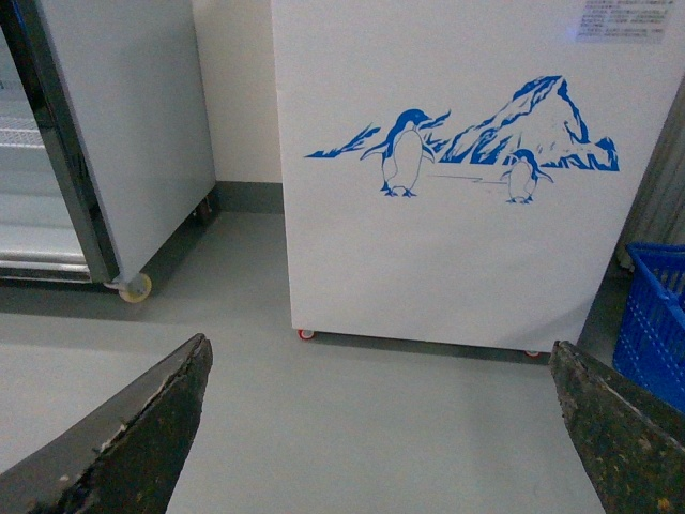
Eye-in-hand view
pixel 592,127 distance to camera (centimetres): 53
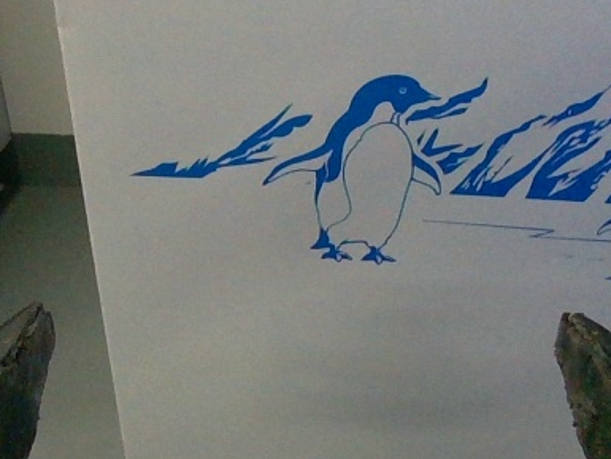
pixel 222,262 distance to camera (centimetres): 43
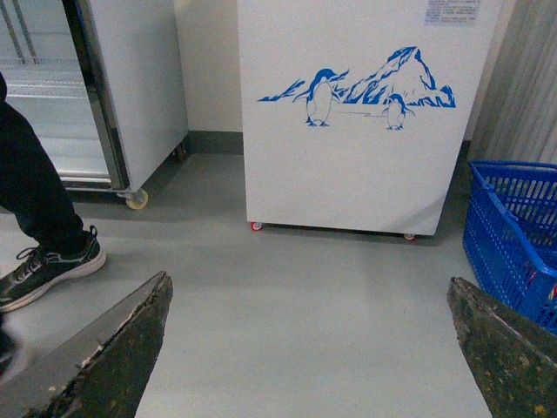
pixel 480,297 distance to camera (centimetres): 9
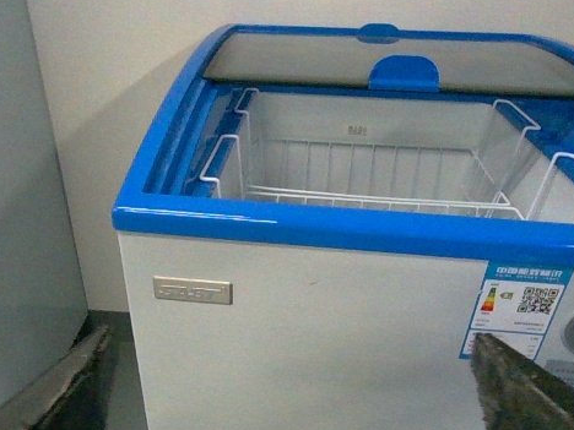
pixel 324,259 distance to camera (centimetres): 40
